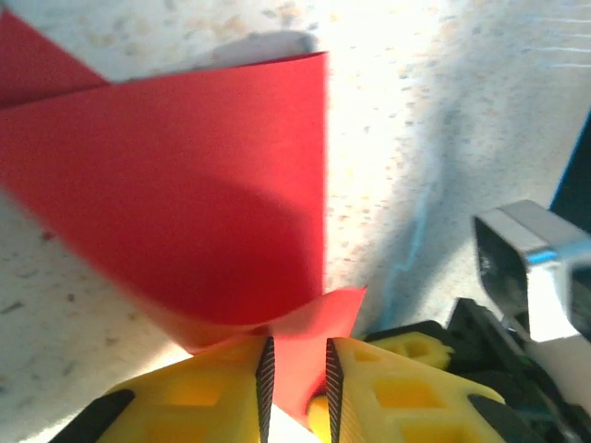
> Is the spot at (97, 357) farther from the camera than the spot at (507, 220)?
no
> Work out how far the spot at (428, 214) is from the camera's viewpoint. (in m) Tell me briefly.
The camera is 0.185 metres from the spot at (428, 214).
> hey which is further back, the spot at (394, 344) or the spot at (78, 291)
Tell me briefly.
I'd go with the spot at (394, 344).
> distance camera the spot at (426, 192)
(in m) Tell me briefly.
I'd say 0.173 metres.
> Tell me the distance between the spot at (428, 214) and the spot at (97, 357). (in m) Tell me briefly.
About 0.159 metres, straight-line.
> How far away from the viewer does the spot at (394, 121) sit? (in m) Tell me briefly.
It's about 0.130 metres away.
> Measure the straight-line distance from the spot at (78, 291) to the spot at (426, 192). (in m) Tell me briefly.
I get 0.150 metres.
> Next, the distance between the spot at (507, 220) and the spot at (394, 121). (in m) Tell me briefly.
About 0.059 metres apart.
